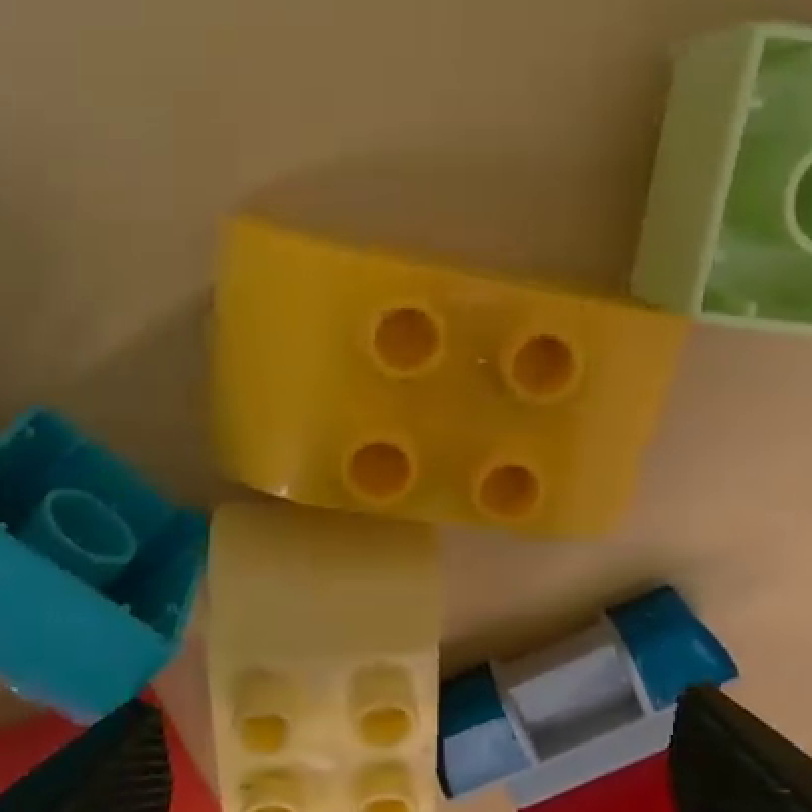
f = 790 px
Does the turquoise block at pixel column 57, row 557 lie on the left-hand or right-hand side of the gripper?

Left

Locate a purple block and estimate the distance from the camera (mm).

Purple block not visible

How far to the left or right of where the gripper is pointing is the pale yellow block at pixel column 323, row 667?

Left by 13 mm

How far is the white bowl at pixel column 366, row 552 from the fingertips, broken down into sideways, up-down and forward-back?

Not in frame

